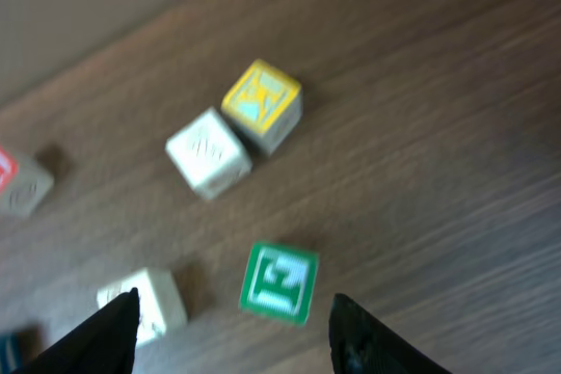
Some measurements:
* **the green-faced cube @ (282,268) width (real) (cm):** 3.0
